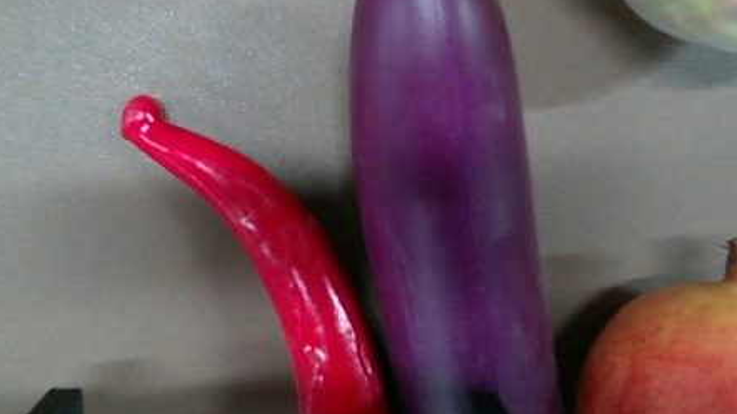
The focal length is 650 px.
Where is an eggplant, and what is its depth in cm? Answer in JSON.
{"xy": [437, 172], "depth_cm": 13.8}
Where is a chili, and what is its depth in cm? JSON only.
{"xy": [280, 237], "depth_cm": 16.0}
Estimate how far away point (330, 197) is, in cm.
17.7
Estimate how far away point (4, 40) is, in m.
0.17
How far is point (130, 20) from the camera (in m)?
0.17
